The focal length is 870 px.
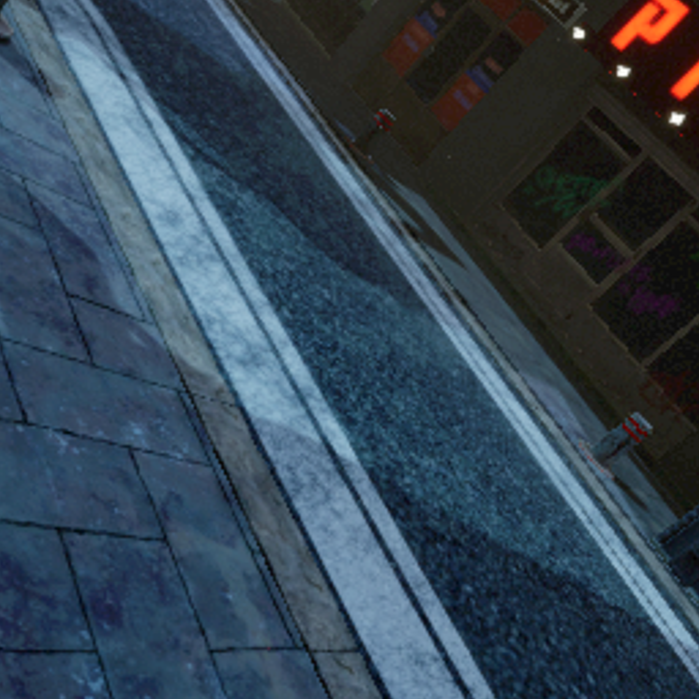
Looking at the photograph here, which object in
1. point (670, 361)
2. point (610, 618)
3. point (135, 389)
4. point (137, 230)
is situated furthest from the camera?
point (670, 361)

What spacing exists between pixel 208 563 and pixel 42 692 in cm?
91

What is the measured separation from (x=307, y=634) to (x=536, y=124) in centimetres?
994

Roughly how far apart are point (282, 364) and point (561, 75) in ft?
28.0

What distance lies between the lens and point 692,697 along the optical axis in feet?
17.9

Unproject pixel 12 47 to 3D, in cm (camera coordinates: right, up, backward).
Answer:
(-198, 174, -521)

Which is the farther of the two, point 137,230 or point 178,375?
point 137,230

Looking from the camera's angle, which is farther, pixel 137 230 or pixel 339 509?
pixel 137 230

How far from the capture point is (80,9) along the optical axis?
6.84 meters

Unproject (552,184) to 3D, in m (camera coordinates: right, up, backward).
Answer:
(2.65, 2.11, -11.87)

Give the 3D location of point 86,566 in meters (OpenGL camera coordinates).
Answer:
(-0.79, -0.65, -2.52)

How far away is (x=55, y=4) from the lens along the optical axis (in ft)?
21.2

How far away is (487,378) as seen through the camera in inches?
300

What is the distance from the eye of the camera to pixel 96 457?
2939mm

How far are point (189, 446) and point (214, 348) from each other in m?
0.96

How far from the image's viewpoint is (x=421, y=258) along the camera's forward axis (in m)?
9.20

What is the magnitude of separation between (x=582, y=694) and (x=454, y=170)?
9.10m

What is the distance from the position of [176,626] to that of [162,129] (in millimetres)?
4303

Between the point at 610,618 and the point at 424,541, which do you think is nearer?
the point at 424,541

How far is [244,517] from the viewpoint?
3317 millimetres

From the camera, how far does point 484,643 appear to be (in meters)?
3.99

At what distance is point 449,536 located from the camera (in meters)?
4.58

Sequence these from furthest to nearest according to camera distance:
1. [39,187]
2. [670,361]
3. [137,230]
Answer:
[670,361] > [137,230] > [39,187]
